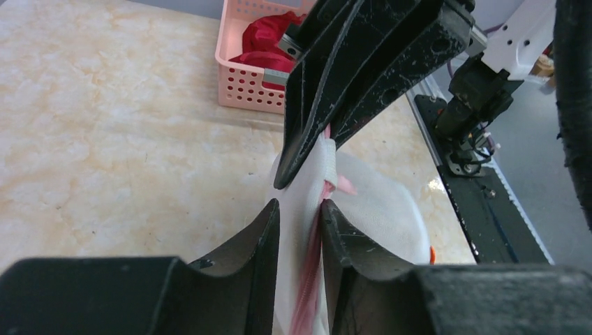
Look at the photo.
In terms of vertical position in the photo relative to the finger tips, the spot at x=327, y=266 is further down.
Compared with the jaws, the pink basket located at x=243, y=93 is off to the left.
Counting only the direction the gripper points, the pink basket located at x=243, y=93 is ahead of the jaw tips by 11.1 in.
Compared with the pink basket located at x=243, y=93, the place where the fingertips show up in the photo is lower.
